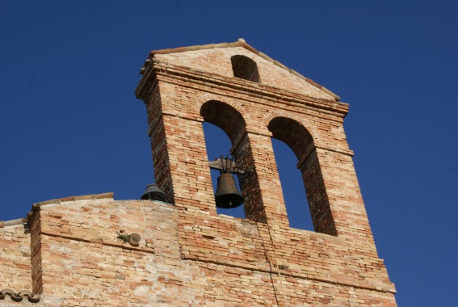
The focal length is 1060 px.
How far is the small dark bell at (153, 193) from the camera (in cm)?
1376.6
